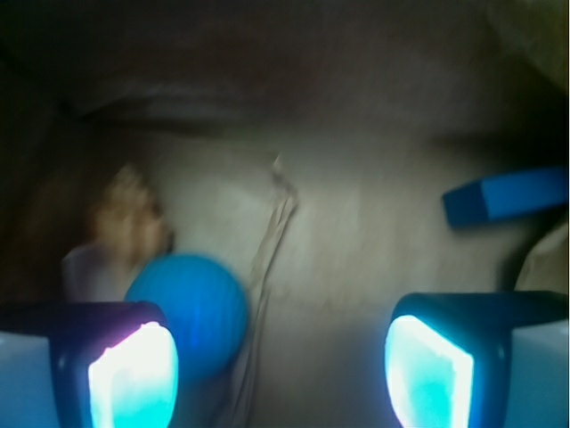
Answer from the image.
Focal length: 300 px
viewer distance to the spot at (354, 407) ... 12 centimeters
lens-to-spot at (385, 278) distance ... 12 centimeters
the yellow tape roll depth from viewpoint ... no yellow tape roll in view
block position in the image ... (508, 197)
